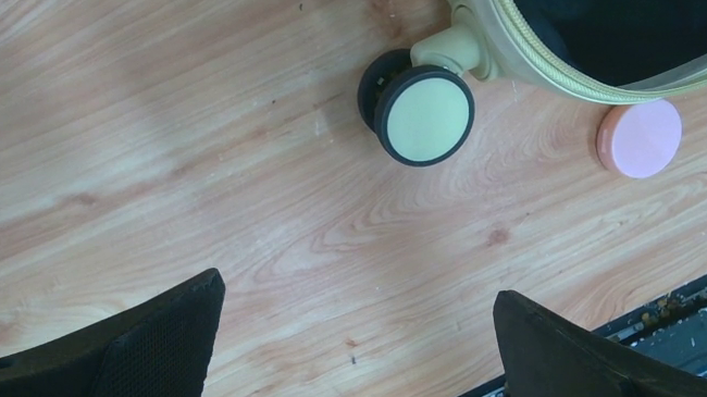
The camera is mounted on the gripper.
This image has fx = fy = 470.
(1) If a crop mistakenly cut the pink disc located at x=641, y=127 out of the photo, which half was kept, right or left?
[A] right
[B] left
Solution: [B]
(2) After rotating the frame by 180°, which direction from the pink disc located at x=641, y=127, right or left, would you look to find the wheel located at x=417, y=109?
[A] right
[B] left
Solution: [A]
